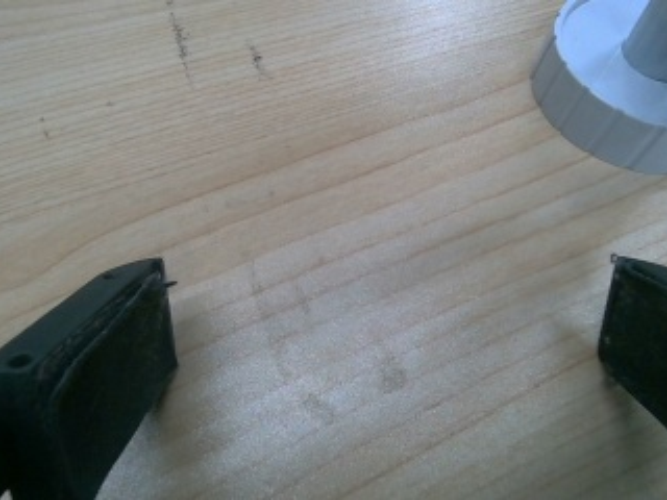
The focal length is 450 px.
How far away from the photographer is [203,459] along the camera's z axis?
0.087 metres

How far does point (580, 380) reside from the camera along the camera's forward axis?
9.3 cm

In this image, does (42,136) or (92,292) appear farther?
(42,136)

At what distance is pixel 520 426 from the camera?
8.9 cm

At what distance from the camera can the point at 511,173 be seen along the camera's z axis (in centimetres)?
11.7

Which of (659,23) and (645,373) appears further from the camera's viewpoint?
(659,23)

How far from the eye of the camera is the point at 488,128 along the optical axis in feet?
0.405

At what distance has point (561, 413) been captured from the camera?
9.0 centimetres

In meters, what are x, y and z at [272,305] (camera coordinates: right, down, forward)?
(-0.014, 0.012, 0.101)

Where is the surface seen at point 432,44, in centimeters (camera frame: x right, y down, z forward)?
(3.0, -6.3, 13.9)

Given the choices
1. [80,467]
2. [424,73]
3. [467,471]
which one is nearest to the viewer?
[80,467]

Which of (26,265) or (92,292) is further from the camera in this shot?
(26,265)

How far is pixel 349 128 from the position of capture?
0.124m

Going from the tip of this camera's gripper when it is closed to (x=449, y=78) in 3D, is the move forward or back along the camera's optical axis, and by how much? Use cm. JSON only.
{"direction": "forward", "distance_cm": 1.9}

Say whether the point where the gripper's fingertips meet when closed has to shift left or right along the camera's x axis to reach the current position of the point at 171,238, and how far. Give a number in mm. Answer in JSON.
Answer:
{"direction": "left", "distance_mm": 49}

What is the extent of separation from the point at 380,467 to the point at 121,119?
0.365ft

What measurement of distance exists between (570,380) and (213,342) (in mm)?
75

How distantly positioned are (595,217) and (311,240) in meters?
0.070

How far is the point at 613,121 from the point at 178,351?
11.6 centimetres

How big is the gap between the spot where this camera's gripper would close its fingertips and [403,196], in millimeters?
22

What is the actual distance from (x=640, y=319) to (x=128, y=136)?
0.126m

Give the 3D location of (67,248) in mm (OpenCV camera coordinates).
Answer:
(-64, 0, 108)

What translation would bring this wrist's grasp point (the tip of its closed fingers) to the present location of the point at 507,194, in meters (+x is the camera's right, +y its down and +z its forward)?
(0.034, -0.021, 0.000)

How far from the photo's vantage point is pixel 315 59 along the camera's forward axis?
13.6 centimetres

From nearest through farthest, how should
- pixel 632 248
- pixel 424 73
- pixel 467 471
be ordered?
pixel 467 471
pixel 632 248
pixel 424 73

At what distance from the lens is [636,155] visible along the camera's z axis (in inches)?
4.43

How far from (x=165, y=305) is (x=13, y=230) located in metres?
0.058
